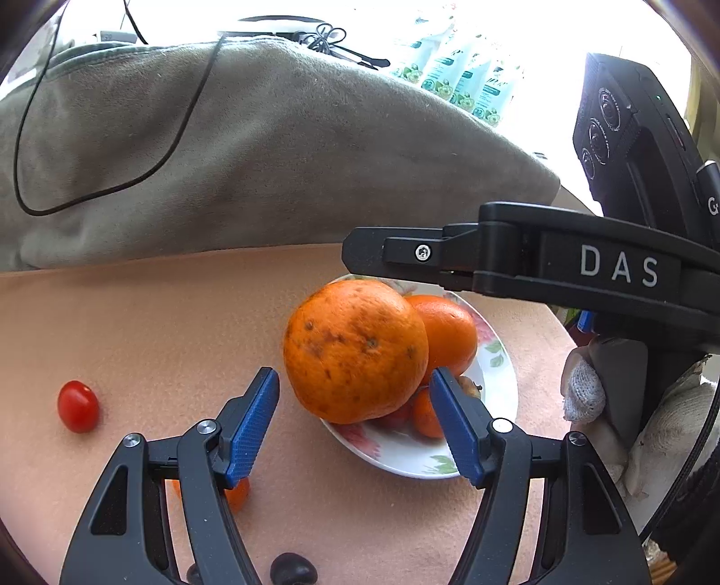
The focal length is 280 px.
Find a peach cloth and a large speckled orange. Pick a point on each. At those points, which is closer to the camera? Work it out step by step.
Peach cloth: at (168, 338), depth ≈ 16.4 cm
Large speckled orange: at (356, 342), depth ≈ 11.4 cm
Comparison: 11.4 < 16.4
Answer: large speckled orange
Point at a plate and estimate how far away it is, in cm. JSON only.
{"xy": [406, 453], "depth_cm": 14.3}
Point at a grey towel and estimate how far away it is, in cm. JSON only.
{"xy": [301, 145], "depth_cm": 17.5}
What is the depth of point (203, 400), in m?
0.15
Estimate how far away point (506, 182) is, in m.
0.30
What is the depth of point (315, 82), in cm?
14.8
